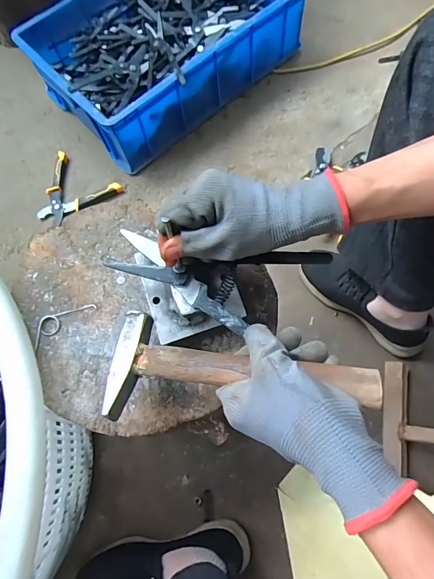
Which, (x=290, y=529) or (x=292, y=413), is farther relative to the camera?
(x=290, y=529)

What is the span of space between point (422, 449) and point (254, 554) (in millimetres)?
304

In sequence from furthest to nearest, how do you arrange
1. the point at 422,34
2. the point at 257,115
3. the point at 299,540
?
the point at 257,115
the point at 299,540
the point at 422,34

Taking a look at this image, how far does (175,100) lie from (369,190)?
1.864 ft

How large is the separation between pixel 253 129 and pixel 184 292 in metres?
0.61

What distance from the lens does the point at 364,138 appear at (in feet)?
2.58

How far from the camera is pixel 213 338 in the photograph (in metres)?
0.37

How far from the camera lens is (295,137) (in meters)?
0.79

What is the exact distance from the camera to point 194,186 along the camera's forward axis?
0.28m

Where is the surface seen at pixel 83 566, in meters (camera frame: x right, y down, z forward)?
(-0.192, 0.399, 0.552)

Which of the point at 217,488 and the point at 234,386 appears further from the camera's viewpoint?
the point at 217,488

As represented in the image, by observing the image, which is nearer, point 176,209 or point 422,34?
point 176,209

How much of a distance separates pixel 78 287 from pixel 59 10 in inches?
27.28

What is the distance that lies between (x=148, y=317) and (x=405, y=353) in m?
0.48

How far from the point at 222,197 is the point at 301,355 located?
0.435 ft

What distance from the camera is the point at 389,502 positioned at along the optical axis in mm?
207

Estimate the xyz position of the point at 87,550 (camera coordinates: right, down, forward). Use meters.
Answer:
(-0.195, 0.392, 0.576)

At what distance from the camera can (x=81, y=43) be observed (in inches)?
31.79

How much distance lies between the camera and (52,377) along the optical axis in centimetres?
36.1

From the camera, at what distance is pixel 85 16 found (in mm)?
807

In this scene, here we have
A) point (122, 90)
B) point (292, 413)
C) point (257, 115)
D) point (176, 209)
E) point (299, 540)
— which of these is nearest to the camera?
point (292, 413)

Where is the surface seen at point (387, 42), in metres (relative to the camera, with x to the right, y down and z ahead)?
(0.389, -0.562, 0.874)

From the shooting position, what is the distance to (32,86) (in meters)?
0.89
